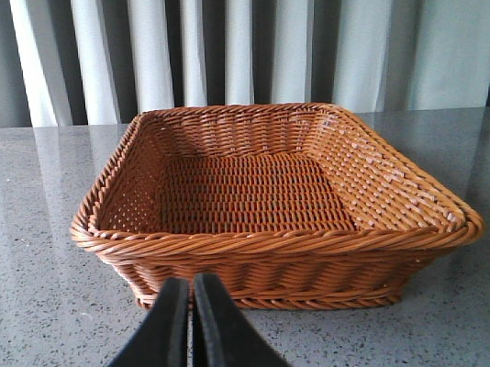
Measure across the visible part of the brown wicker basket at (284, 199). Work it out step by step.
Real size ≈ 24.3 cm
Edge pixels: (82, 206), (468, 206)
Size in pixels = 468 − 82 = 386 px
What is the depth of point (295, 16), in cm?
69.6
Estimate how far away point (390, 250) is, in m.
0.246
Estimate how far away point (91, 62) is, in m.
0.730
